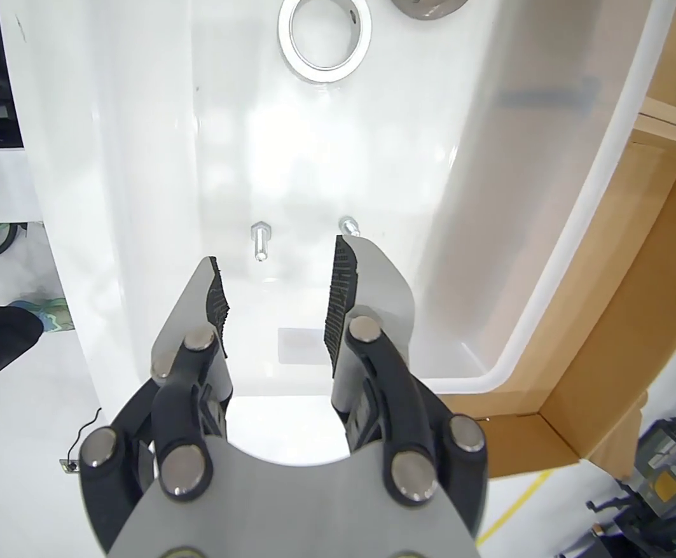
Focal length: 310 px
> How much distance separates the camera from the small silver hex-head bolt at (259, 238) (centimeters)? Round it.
21
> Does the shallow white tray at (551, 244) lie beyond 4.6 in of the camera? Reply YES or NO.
YES
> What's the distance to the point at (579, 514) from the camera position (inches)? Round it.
108
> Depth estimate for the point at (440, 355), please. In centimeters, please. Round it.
20
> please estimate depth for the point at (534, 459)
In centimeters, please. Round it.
34
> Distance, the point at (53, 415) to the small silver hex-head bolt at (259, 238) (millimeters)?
1508
